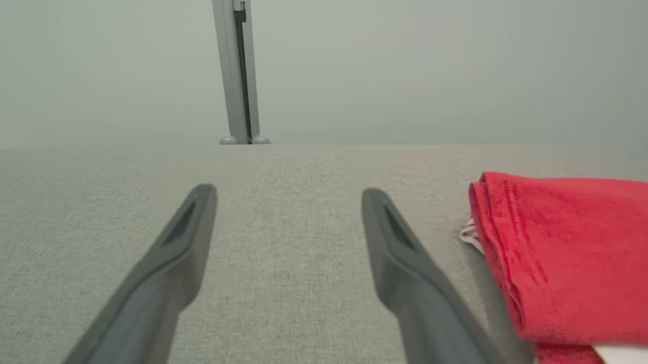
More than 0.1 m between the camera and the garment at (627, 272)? Yes
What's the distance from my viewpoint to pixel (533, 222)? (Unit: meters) Around 0.250 m.
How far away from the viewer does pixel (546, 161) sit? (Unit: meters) It's roughly 0.442 m from the lens.
